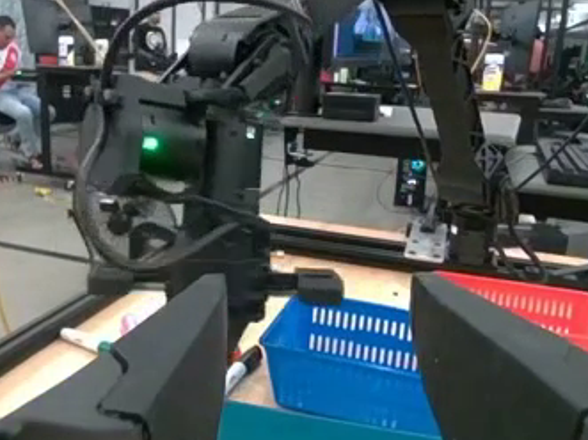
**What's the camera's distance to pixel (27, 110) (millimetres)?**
3459 mm

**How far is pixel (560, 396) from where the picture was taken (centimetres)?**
6.4 cm

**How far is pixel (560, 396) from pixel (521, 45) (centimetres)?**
412.9 cm

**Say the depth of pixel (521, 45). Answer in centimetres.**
375.7 cm

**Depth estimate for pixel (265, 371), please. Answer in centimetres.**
50.0 cm

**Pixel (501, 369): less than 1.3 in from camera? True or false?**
false

